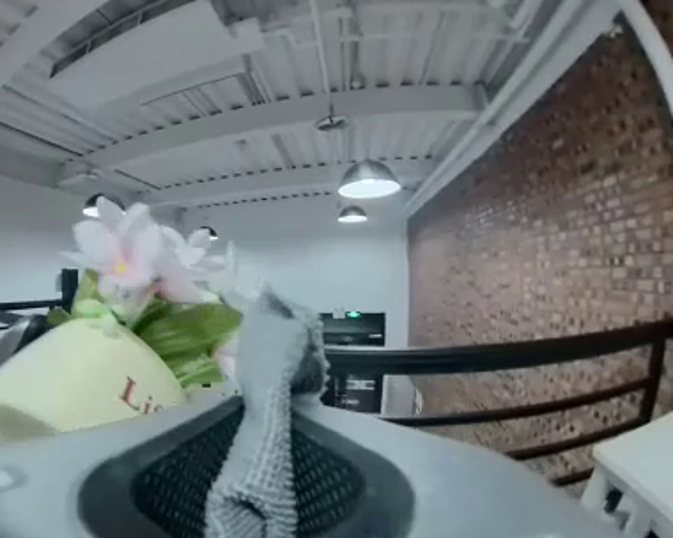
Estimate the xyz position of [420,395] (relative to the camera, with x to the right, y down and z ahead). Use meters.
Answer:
(1.632, 2.303, 4.842)

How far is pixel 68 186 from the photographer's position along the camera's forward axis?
265.0 cm

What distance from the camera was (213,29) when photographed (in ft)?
3.640

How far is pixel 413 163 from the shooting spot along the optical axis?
4.361m

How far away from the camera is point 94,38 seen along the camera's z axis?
933 mm

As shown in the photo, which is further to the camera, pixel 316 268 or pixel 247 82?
pixel 316 268

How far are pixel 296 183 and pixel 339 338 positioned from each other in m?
3.645

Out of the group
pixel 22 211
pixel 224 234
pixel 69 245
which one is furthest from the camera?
pixel 224 234

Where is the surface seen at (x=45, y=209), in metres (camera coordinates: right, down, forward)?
(-4.050, -0.873, 2.289)

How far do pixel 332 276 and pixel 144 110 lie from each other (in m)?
4.772

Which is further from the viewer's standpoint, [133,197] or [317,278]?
[317,278]

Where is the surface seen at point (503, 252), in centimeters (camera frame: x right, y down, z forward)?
(158.7, -14.8, 248.0)

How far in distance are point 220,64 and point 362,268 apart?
4.986 m

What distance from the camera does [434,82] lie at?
235.6 centimetres

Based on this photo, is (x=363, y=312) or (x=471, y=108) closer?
(x=471, y=108)

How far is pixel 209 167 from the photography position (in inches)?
149.66

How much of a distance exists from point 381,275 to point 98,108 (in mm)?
5691

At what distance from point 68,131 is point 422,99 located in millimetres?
3952

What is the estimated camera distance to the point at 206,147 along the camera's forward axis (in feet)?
10.389

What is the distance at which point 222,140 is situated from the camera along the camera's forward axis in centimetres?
251.6

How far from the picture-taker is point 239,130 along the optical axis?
95.50 inches

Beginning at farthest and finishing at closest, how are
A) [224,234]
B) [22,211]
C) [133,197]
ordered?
[224,234] → [133,197] → [22,211]

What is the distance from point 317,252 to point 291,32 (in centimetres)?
481.5
